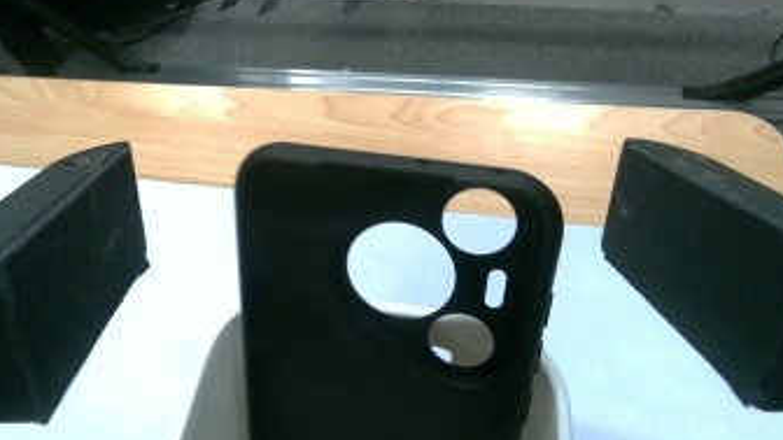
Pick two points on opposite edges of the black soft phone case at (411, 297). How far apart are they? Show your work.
Actual size ≈ 7.5 cm
Endpoints: (243, 297), (548, 297)
Size in pixels = 548 - 243 = 305 px
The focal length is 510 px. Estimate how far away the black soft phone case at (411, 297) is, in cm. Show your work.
Distance = focal length × actual size / size in pixels = 510 × 7.5 / 305 = 12.5 cm
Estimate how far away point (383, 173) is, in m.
0.11
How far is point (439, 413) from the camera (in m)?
0.13
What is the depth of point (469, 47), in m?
1.30
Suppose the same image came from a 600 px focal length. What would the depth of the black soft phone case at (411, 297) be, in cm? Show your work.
Distance = focal length × actual size / size in pixels = 600 × 7.5 / 305 = 14.8 cm
